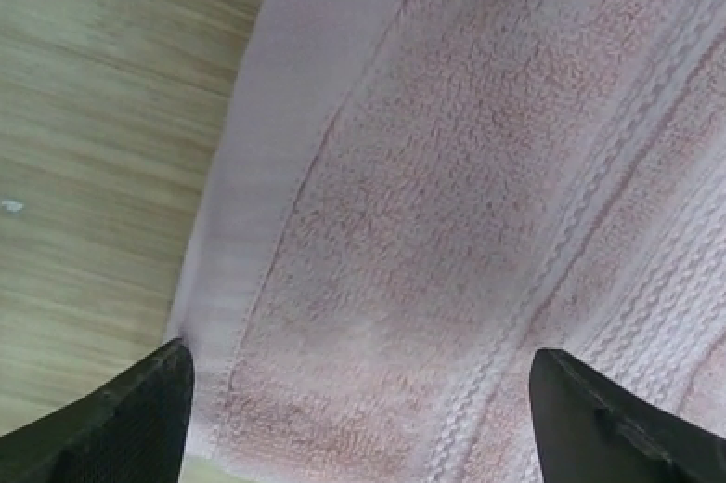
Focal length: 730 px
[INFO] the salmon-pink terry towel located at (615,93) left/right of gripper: right
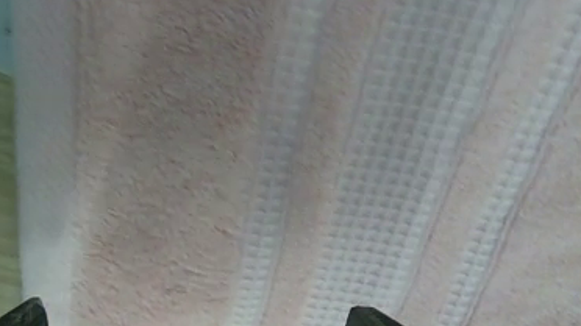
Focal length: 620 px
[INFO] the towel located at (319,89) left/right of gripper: right
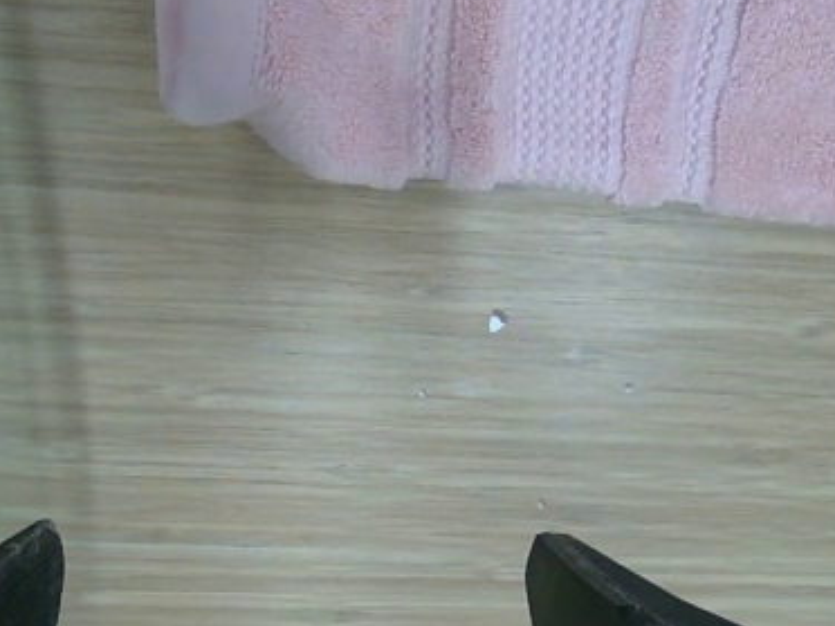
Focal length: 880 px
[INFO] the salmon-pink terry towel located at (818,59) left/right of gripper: right
